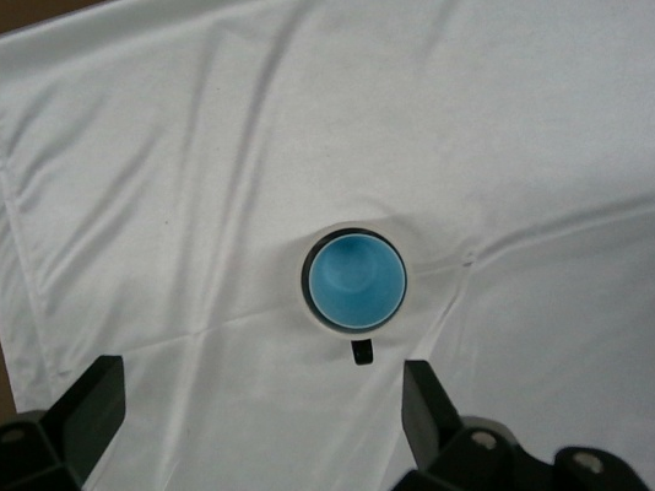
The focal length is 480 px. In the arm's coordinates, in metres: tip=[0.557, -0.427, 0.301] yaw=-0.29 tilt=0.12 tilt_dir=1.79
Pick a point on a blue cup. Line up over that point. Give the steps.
Blue cup: at (355, 276)
Where the gripper would land: (299, 283)
Error right in the image ≈ 0.046 m
Error up in the image ≈ 0.004 m
Image right, in the arm's axes = (cos(yaw), sin(yaw)) = (cos(-0.29), sin(-0.29)) = (0.958, -0.286)
Image up, in the arm's axes = (-sin(yaw), cos(yaw)) = (0.286, 0.958)
Move = error right × image right + error up × image up = 0.046 × (0.958, -0.286) + 0.004 × (0.286, 0.958) = (0.045, -0.009) m
Goal = tip + move = (0.557, -0.427) + (0.045, -0.009) = (0.602, -0.436) m
Distance to move = √(0.045² + (-0.009)²) = 0.046 m
Lined up before moving (within 0.02 m)? 0.046 ≥ 0.02, so no
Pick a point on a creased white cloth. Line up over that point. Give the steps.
Creased white cloth: at (455, 79)
Where the gripper would land: (299, 283)
Error right in the image ≈ 0.151 m
Error up in the image ≈ 0.184 m
Image right, in the arm's axes = (cos(yaw), sin(yaw)) = (cos(-0.29), sin(-0.29)) = (0.958, -0.286)
Image up, in the arm's axes = (-sin(yaw), cos(yaw)) = (0.286, 0.958)
Move = error right × image right + error up × image up = 0.151 × (0.958, -0.286) + 0.184 × (0.286, 0.958) = (0.197, 0.133) m
Goal = tip + move = (0.557, -0.427) + (0.197, 0.133) = (0.754, -0.294) m
Distance to move = √(0.197² + 0.133²) = 0.238 m
Lined up before moving (within 0.02 m)? 0.238 ≥ 0.02, so no
